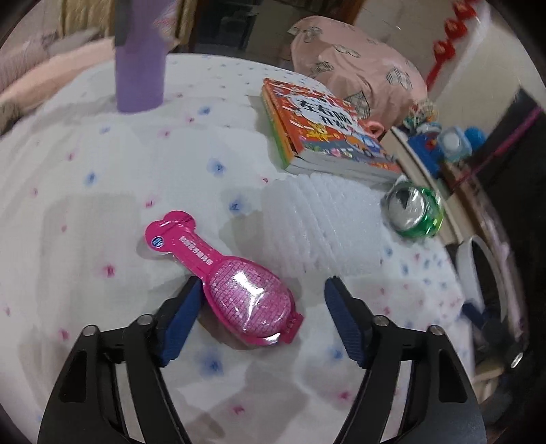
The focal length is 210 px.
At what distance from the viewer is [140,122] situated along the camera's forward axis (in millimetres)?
176

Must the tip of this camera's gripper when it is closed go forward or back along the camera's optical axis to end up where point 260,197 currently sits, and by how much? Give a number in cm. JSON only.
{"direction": "forward", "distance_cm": 3.4}

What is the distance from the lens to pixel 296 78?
386mm

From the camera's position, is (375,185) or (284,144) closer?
(284,144)

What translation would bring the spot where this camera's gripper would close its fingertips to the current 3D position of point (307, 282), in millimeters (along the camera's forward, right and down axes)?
(7, 31, 5)

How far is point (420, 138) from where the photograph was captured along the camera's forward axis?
2.944 feet

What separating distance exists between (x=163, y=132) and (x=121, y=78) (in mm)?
90

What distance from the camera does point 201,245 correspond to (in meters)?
0.116

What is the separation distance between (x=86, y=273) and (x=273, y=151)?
19.2 centimetres

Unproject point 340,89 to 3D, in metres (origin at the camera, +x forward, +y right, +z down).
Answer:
(1.003, 0.465, -0.797)

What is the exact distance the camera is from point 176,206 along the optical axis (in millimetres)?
139

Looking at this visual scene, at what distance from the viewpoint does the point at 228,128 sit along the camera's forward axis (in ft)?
0.668

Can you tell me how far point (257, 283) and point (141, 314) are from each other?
7.0cm

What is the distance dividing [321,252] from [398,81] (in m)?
1.490

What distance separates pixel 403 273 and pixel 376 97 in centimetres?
132.7

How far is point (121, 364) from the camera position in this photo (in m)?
0.077

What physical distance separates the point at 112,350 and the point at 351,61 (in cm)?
163.3

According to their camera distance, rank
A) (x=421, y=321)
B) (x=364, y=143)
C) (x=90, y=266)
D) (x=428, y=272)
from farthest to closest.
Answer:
1. (x=364, y=143)
2. (x=428, y=272)
3. (x=421, y=321)
4. (x=90, y=266)

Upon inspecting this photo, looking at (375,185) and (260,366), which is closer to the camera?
(260,366)

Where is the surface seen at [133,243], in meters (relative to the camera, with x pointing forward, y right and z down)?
(0.116, -0.082, 0.012)

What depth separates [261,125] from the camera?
22.4cm

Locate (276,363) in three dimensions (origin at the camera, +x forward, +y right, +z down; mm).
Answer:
(103, 8, 81)

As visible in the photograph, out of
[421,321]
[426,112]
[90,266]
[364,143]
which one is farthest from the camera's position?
[426,112]

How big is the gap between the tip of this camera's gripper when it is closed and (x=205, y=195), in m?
0.073

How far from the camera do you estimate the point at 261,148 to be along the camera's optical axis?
19.9 cm

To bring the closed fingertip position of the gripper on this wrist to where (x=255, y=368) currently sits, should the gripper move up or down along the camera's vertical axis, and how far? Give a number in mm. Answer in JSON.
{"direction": "down", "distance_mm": 46}

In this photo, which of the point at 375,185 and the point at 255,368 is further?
the point at 375,185
